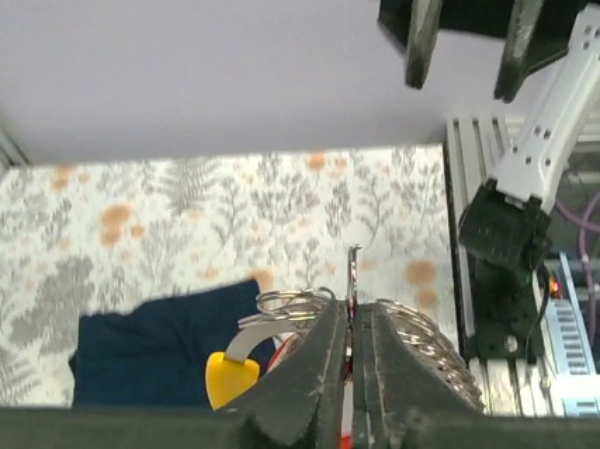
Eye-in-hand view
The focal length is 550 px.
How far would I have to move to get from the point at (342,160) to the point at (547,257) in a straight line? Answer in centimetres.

approx. 33.0 centimetres

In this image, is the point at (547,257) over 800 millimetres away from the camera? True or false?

false

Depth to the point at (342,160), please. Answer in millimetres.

approx. 822 millimetres

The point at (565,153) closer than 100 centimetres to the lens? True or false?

true

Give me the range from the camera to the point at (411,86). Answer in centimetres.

approx. 15.3 centimetres

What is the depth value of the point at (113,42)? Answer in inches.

approx. 32.1 inches

